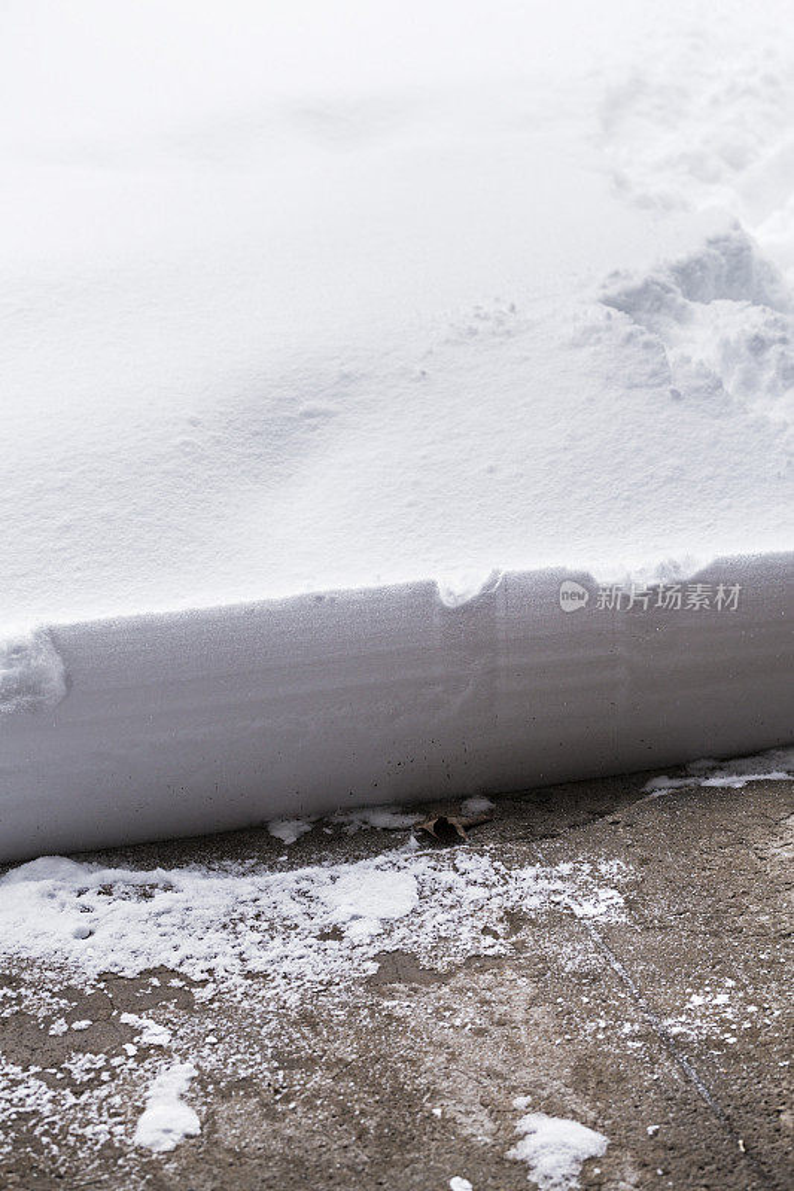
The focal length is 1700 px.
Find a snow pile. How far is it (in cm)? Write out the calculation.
Location: (167, 1111)
Edges: (155, 1153), (182, 1063)
Apparent size = sqrt((182 - 155)^2 + (1153 - 1063)^2) = 94 px
Physical size: about 9.4 cm
Distance = focal length * physical size / apparent size = 1700 * 9.4 / 94 = 170.0 cm
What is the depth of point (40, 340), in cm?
234.7
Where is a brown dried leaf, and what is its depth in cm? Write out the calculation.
Location: (452, 827)
Edges: (416, 829), (492, 818)
Apparent size = sqrt((492 - 416)^2 + (829 - 818)^2) = 77 px
Physical size: about 9.6 cm
Distance = focal length * physical size / apparent size = 1700 * 9.6 / 77 = 211.9 cm
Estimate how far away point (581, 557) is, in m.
2.153
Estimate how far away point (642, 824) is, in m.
2.124
